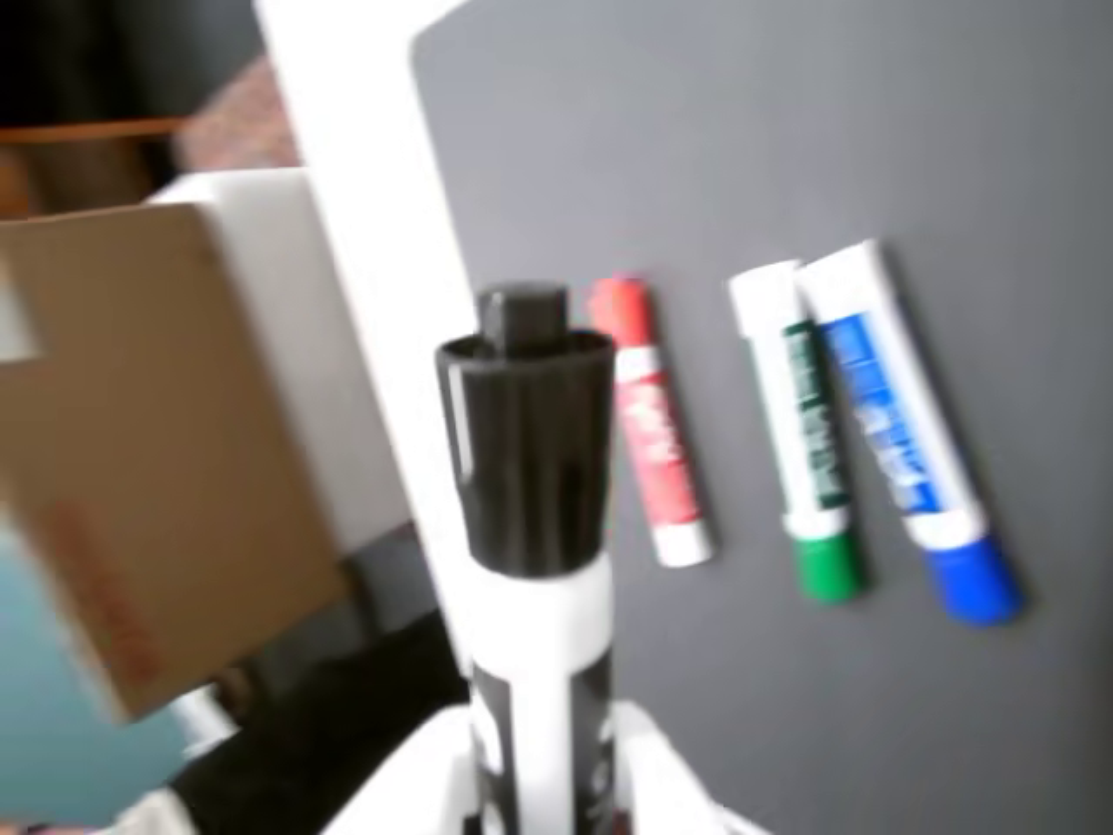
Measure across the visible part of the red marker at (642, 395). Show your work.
True size ~ 12.5 cm
Edges: (612, 277), (685, 565)
Apparent size = sqrt((685 - 612)**2 + (565 - 277)**2) = 297 px
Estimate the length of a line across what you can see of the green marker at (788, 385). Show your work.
True size ~ 11.9 cm
Edges: (762, 268), (838, 600)
Apparent size = sqrt((838 - 762)**2 + (600 - 268)**2) = 341 px
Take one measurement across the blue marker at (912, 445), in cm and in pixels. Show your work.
True size ~ 12.2 cm
Edges: (834, 255), (985, 624)
Apparent size = sqrt((985 - 834)**2 + (624 - 255)**2) = 399 px
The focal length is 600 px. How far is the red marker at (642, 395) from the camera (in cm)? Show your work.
Distance from the camera = focal length * true size / apparent size = 600 * 12.5 / 297 = 25.3 cm
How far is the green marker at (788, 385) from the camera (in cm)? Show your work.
Distance from the camera = focal length * true size / apparent size = 600 * 11.9 / 341 = 20.9 cm
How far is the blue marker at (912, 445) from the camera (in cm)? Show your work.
Distance from the camera = focal length * true size / apparent size = 600 * 12.2 / 399 = 18.3 cm
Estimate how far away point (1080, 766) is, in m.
0.19
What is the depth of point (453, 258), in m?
0.33
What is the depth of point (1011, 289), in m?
0.16
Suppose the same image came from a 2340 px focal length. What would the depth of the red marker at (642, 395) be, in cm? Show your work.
Distance from the camera = focal length * true size / apparent size = 2340 * 12.5 / 297 = 98.5 cm
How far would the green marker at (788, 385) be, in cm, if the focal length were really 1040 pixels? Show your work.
Distance from the camera = focal length * true size / apparent size = 1040 * 11.9 / 341 = 36.3 cm
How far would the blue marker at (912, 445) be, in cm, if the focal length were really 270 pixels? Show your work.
Distance from the camera = focal length * true size / apparent size = 270 * 12.2 / 399 = 8.3 cm
